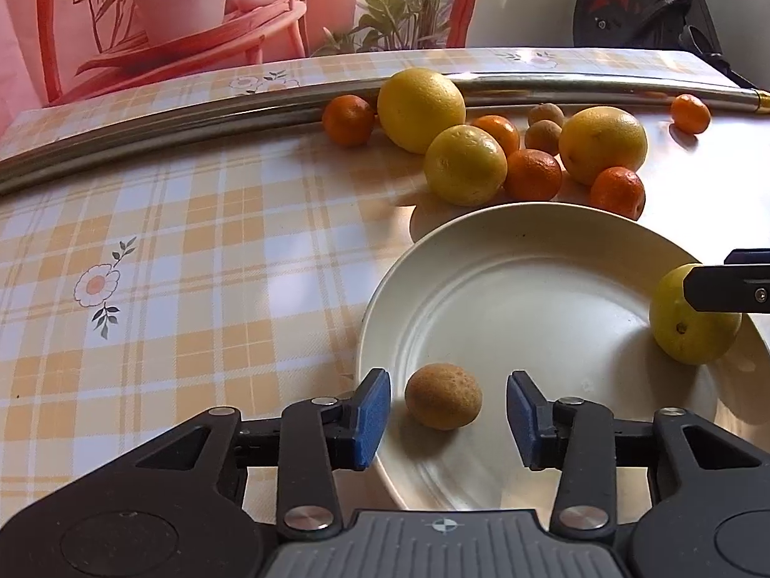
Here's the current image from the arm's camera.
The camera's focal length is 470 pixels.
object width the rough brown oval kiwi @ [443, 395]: 2.8 cm.
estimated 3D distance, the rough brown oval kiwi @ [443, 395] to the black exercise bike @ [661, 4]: 122.7 cm.
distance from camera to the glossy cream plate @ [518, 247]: 24.3 cm.
